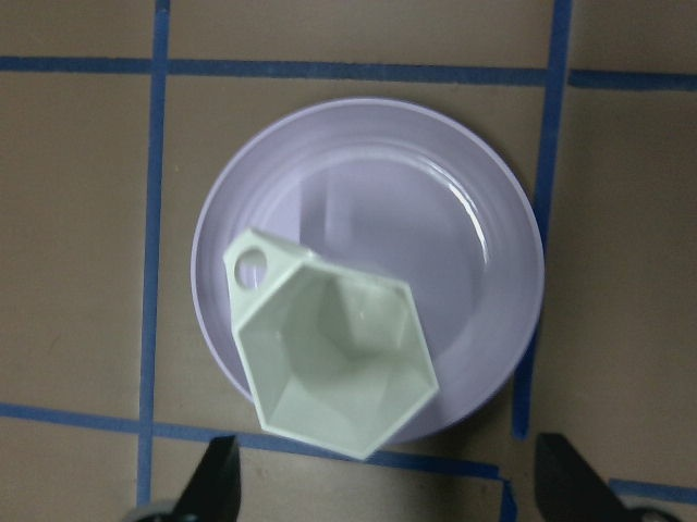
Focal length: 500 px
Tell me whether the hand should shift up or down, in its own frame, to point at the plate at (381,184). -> Shift up.
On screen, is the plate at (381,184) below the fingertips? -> No.
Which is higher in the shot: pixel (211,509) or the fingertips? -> The fingertips are higher in the shot.
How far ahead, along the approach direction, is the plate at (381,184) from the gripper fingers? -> It's 0.15 metres.
